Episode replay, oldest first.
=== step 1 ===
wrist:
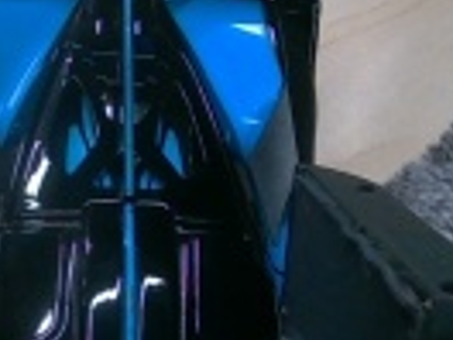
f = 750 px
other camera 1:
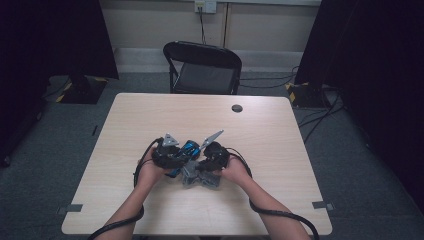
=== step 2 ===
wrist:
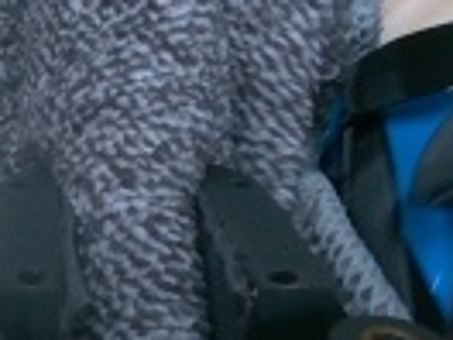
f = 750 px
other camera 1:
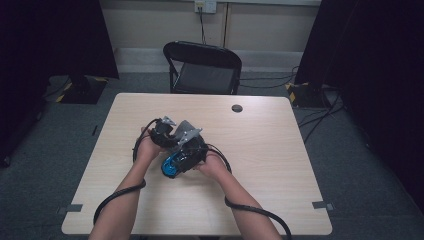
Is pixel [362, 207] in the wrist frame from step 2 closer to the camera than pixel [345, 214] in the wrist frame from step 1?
no

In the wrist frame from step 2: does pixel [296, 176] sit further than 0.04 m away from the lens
yes

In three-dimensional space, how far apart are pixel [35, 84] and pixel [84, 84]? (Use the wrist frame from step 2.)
around 0.007 m

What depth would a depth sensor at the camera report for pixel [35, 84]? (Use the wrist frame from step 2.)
around 0.088 m

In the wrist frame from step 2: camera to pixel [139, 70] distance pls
around 0.085 m

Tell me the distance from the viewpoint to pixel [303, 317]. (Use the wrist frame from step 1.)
around 0.092 m

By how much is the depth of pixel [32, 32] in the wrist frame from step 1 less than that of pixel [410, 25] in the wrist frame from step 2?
0.048 m

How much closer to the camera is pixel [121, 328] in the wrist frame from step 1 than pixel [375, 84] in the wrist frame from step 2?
0.023 m

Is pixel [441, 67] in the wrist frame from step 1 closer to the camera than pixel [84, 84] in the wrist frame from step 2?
no

